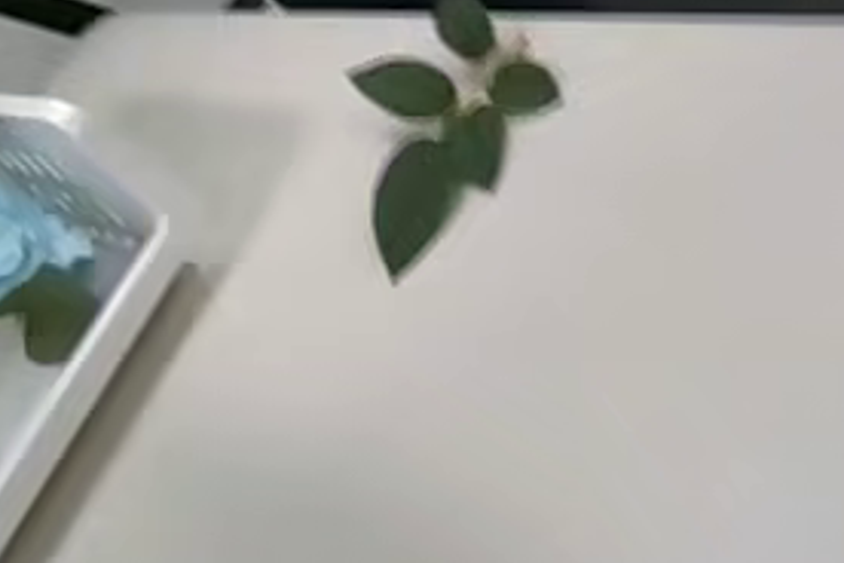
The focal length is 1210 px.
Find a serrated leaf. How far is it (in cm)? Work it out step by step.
Pixel: (414, 203)
Edges: (374, 211), (454, 211)
Span in pixels = 454 − 374 = 80 px
Real span ≈ 4.0 cm
Distance from the camera = focal length × real span / span in pixels = 1210 × 4.0 / 80 = 60.5 cm
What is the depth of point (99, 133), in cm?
65.3
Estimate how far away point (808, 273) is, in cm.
42.3
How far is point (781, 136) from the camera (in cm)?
46.7
